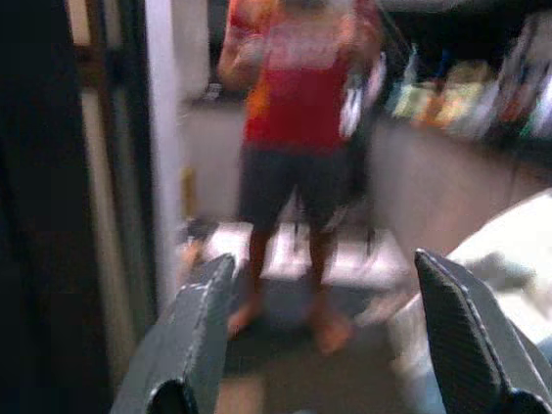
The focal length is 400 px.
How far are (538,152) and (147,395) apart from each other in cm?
111.0

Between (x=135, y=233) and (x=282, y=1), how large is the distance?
0.703 metres

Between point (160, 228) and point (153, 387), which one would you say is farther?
point (160, 228)

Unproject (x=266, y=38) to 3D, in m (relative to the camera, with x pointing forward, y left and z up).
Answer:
(1.079, 0.026, 0.450)

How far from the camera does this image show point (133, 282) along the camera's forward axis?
104.5 centimetres

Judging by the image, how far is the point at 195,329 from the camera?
0.077 metres

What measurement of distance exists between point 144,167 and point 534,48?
1.109 meters

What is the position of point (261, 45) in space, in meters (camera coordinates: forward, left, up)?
(1.085, 0.039, 0.434)

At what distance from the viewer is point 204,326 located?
0.079 meters

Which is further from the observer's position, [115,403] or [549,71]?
[549,71]

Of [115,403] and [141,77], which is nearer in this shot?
[115,403]

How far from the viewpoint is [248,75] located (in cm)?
113.3

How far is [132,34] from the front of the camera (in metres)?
0.901

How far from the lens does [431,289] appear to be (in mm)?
99

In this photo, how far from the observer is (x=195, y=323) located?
0.257 ft

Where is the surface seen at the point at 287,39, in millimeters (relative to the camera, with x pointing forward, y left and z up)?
(1067, -29, 442)

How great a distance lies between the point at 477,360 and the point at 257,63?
1.121 m

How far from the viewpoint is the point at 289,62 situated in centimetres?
110.9

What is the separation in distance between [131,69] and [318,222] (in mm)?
705

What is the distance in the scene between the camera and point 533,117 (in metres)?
1.041

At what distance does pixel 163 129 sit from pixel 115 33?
0.284 m
